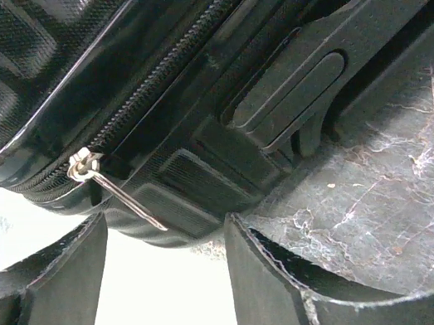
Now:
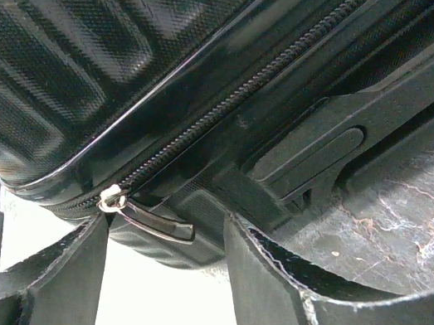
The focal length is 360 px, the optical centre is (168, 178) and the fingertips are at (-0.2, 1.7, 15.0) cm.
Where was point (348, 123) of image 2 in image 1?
[325, 48]
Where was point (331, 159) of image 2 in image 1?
[314, 93]
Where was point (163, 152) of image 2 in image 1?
[129, 103]
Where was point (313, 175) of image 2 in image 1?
[298, 113]
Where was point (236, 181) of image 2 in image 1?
[217, 133]
